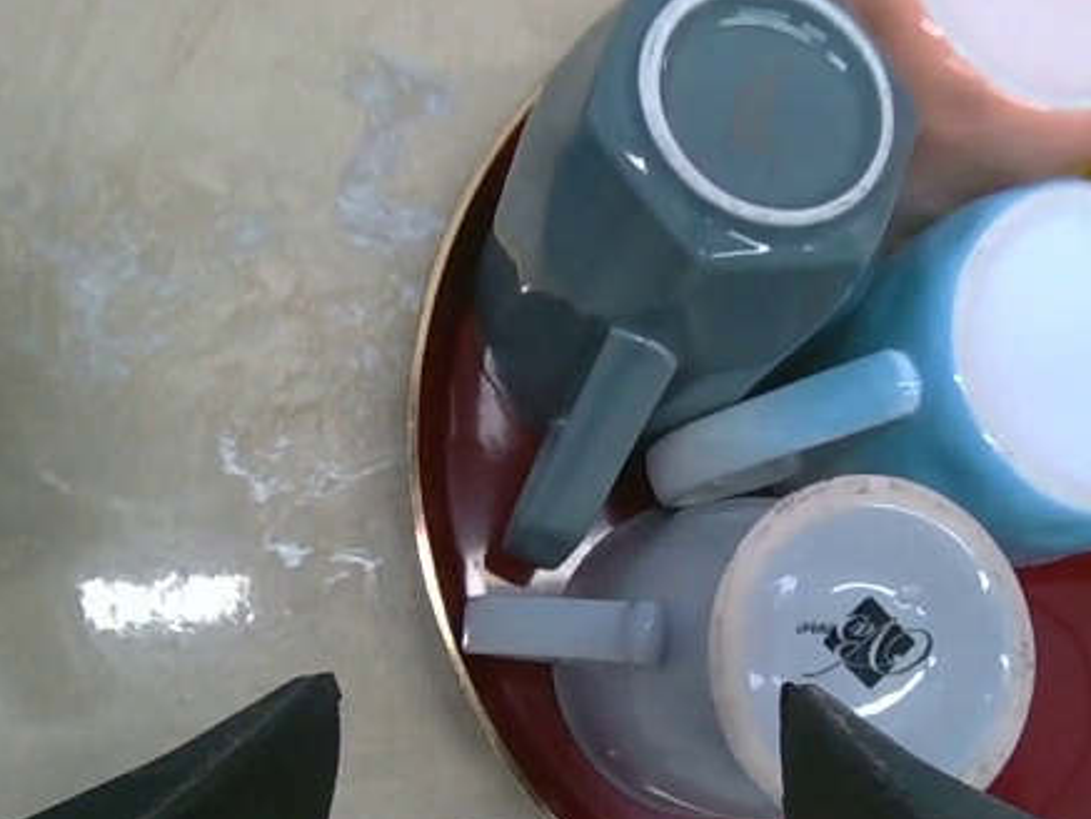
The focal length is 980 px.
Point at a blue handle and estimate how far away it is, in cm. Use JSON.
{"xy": [740, 448], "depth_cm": 22.0}
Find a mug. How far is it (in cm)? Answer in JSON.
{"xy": [857, 585], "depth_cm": 18.4}
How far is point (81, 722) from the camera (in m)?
0.236
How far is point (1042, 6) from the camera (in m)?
0.210
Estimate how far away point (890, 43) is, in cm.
21.1
